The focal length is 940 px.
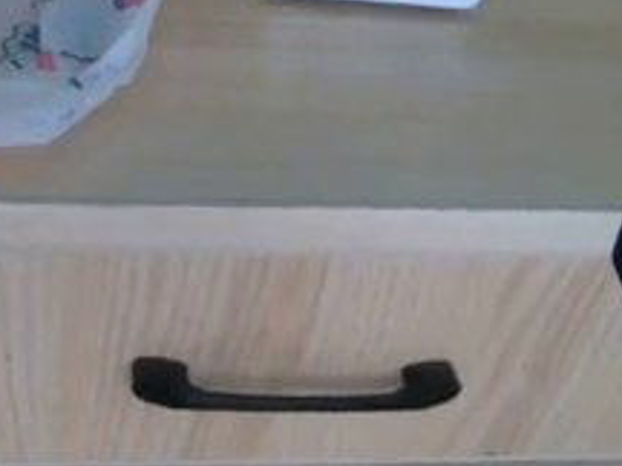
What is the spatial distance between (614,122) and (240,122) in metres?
0.15

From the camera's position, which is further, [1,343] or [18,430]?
[18,430]

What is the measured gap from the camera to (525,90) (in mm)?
403

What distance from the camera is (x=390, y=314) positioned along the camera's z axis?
36.3cm

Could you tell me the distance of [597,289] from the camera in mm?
373

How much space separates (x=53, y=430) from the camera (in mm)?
379

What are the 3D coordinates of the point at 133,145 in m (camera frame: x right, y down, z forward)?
(-0.063, -0.030, 0.332)

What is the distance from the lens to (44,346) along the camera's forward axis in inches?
13.62

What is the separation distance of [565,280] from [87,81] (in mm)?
190

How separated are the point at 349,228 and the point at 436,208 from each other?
0.099 ft

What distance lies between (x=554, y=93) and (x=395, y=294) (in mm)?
115

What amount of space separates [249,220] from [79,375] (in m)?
0.10

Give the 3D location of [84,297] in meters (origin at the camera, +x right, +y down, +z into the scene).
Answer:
(-0.081, 0.024, 0.332)

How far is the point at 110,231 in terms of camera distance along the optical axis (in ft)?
1.02

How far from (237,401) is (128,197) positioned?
0.10 metres

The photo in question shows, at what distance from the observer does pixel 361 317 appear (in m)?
0.36

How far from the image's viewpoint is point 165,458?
1.319ft

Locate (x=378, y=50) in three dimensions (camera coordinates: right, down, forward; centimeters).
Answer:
(2.8, -7.6, 40.9)

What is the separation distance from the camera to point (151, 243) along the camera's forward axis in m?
0.32
